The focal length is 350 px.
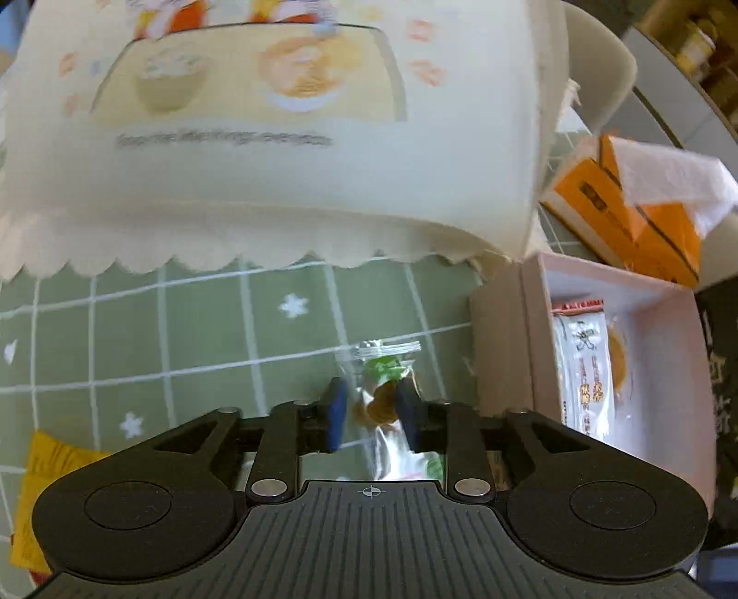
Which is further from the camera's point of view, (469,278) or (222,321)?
(469,278)

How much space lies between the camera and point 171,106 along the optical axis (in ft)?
0.422

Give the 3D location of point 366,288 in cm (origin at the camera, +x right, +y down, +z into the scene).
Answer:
(-0.2, -0.9, 19.5)

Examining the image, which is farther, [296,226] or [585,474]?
[296,226]

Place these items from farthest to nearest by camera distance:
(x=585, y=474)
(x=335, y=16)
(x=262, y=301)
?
(x=262, y=301) > (x=335, y=16) > (x=585, y=474)

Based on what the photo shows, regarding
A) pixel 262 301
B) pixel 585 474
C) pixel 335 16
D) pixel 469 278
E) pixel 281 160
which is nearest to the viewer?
pixel 585 474

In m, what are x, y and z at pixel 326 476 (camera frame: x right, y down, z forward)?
(-0.021, 0.084, 0.154)

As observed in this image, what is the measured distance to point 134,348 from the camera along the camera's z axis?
0.497 ft

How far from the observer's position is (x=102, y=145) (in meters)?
0.130

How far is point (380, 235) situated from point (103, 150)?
16.9 centimetres

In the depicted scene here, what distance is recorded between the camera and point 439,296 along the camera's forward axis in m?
0.204

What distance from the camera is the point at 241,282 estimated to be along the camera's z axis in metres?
0.178

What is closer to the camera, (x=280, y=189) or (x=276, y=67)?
(x=276, y=67)

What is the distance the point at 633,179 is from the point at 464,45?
15.8cm

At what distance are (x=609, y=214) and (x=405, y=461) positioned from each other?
234mm

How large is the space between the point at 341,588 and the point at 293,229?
170mm

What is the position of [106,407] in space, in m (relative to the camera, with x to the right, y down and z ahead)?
(-0.138, 0.054, 0.136)

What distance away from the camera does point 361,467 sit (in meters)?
0.159

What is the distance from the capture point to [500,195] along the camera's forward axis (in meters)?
0.178

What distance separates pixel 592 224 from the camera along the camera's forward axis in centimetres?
23.5

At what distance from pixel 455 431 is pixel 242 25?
0.183m

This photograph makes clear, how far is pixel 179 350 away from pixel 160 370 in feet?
0.049

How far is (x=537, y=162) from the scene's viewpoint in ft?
0.547
